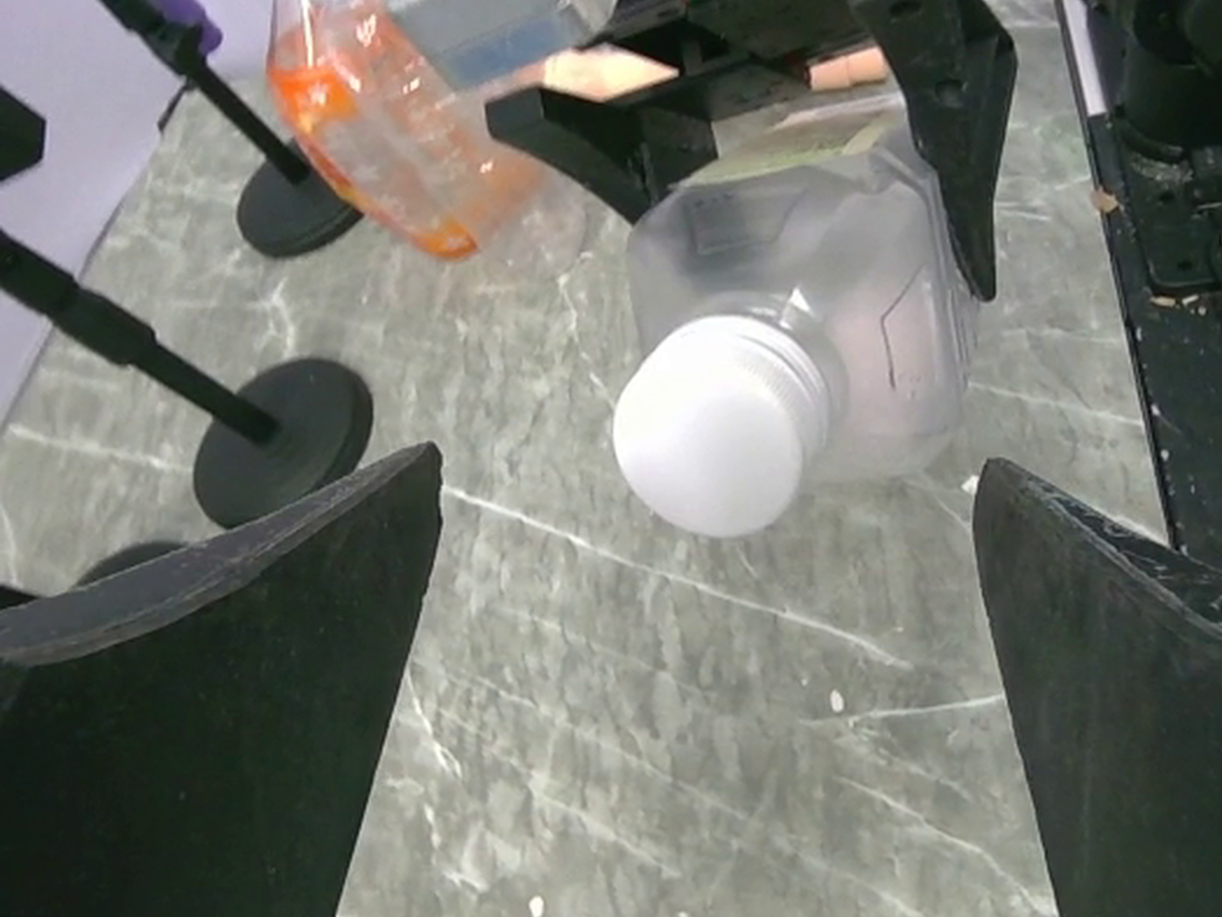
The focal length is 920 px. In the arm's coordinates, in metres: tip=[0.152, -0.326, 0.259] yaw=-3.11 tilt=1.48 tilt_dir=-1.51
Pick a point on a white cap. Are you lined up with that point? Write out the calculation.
White cap: pixel (724, 411)
Where the gripper would land if lowered vertically: (932, 765)
Offset right in the image ~ -0.002 m
Offset up in the image ~ 0.020 m
Image right, in the arm's axes = (cos(yaw), sin(yaw)) = (cos(-3.11), sin(-3.11)) = (-1.000, -0.032)
Image up, in the arm's axes = (-sin(yaw), cos(yaw)) = (0.032, -1.000)
Move = offset right * image right + offset up * image up = -0.002 * (-1.000, -0.032) + 0.020 * (0.032, -1.000) = (0.003, -0.020) m
New position = tip + move = (0.152, -0.326) + (0.003, -0.020) = (0.155, -0.346) m
Distance to move = sqrt(0.003**2 + (-0.020)**2) = 0.02022 m
Lined up (within 0.02 m)? 0.02022 >= 0.02, so no
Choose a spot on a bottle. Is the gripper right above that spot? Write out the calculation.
Bottle: pixel (801, 295)
Where the gripper would land if lowered vertically: (932, 765)
Offset right in the image ~ 0.011 m (as if seen from straight overhead; perspective puts the point's pixel left of the landing spot)
Offset up in the image ~ 0.052 m
Image right, in the arm's axes = (cos(yaw), sin(yaw)) = (cos(-3.11), sin(-3.11)) = (-1.000, -0.032)
Image up, in the arm's axes = (-sin(yaw), cos(yaw)) = (0.032, -1.000)
Move = offset right * image right + offset up * image up = 0.011 * (-1.000, -0.032) + 0.052 * (0.032, -1.000) = (-0.009, -0.052) m
New position = tip + move = (0.152, -0.326) + (-0.009, -0.052) = (0.143, -0.378) m
Distance to move = sqrt((-0.009)**2 + (-0.052)**2) = 0.053 m
Lined up (within 0.02 m)? 0.053 >= 0.02, so no
